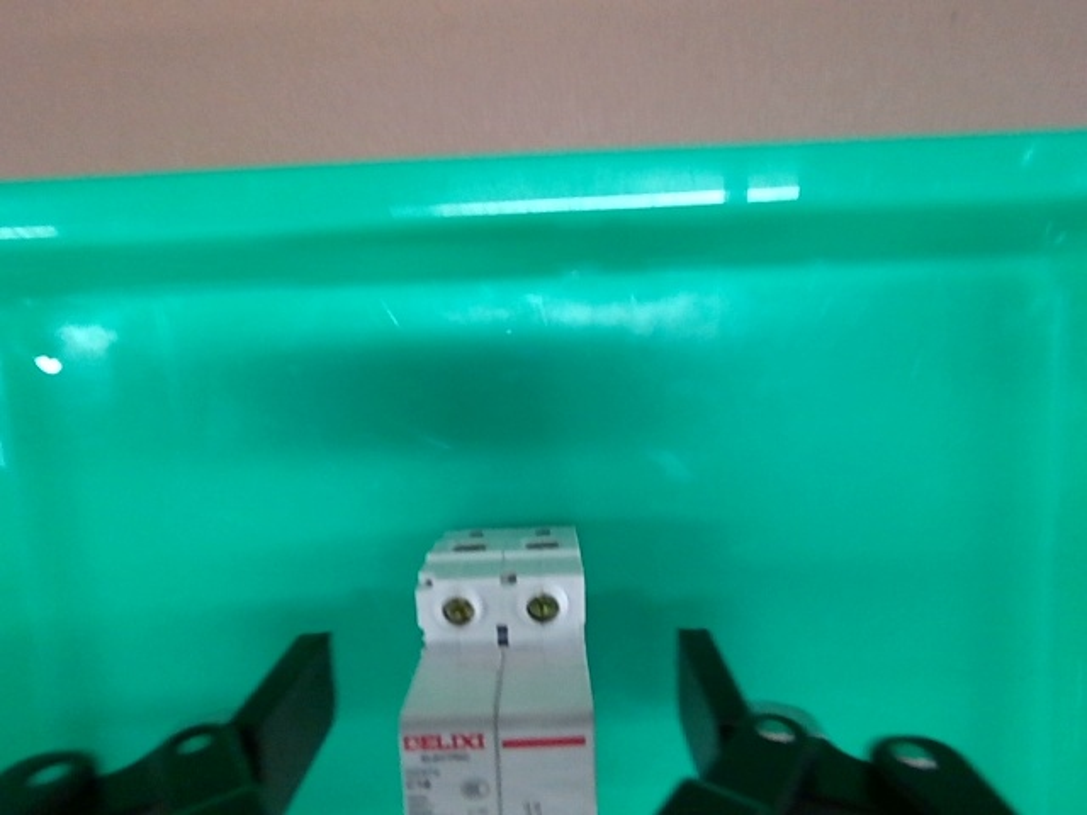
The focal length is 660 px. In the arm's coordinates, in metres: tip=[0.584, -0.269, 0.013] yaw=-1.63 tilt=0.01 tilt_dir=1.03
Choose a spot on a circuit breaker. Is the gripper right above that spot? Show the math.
Circuit breaker: pixel (498, 669)
Where the gripper would land: (504, 649)
Error right in the image ~ 0.001 m
Error up in the image ~ 0.011 m (as if seen from straight overhead; perspective puts the point's pixel below the landing spot)
Image right, in the arm's axes = (cos(yaw), sin(yaw)) = (cos(-1.63), sin(-1.63)) = (-0.059, -0.998)
Image up, in the arm's axes = (-sin(yaw), cos(yaw)) = (0.998, -0.059)
Move = error right * image right + error up * image up = 0.001 * (-0.059, -0.998) + 0.011 * (0.998, -0.059) = (0.011, -0.002) m
Goal = tip + move = (0.584, -0.269) + (0.011, -0.002) = (0.595, -0.271) m
Distance to move = sqrt(0.011**2 + (-0.002)**2) = 0.011 m
Lined up (within 0.02 m)? 0.011 < 0.02, so yes
